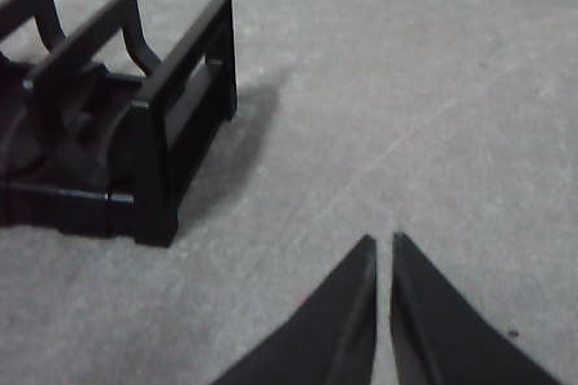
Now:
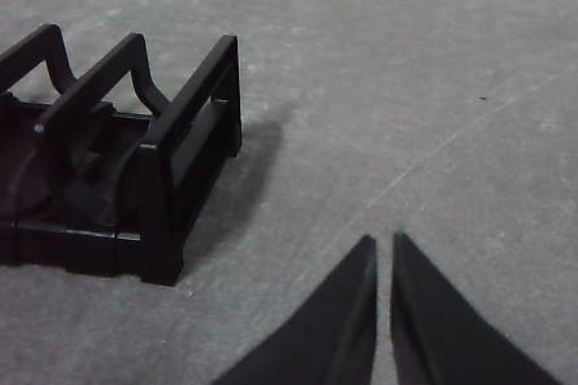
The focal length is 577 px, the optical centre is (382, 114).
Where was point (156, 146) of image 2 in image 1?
[147, 105]
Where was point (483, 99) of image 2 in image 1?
[482, 65]
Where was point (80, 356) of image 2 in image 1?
[73, 316]
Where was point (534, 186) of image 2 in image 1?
[533, 153]
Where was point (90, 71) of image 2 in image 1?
[79, 28]
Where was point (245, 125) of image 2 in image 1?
[241, 88]
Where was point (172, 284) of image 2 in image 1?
[167, 246]
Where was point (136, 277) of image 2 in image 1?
[130, 239]
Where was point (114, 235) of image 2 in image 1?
[107, 196]
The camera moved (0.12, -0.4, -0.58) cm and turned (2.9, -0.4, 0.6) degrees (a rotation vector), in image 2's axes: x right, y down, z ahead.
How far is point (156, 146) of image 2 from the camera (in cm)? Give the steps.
Match in image 1: (147, 105)
Lens distortion: small
With the camera's turn undone = (147, 105) rotated by (-2.9, 0.4, -0.6) degrees = (152, 137)
Disparity in y = 137 − 146 = -9 px, too small to triangulate
Estimated depth ≈ 23.5 cm
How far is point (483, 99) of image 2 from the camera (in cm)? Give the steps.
Match in image 1: (482, 65)
Lens distortion: small
With the camera's turn undone = (482, 65) rotated by (-2.9, 0.4, -0.6) degrees = (485, 93)
Disparity in y = 93 − 99 = -6 px, too small to triangulate
Estimated depth ≈ 46.2 cm
